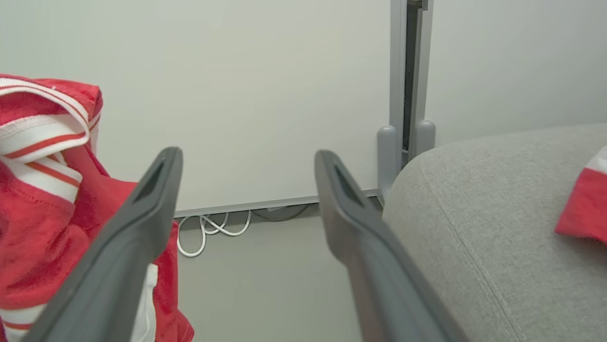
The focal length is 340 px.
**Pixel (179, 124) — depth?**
Roughly 70.2 cm from the viewpoint.

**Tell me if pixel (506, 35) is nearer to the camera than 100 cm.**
yes

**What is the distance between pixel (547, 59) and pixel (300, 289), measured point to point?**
Looks like 67.6 cm.

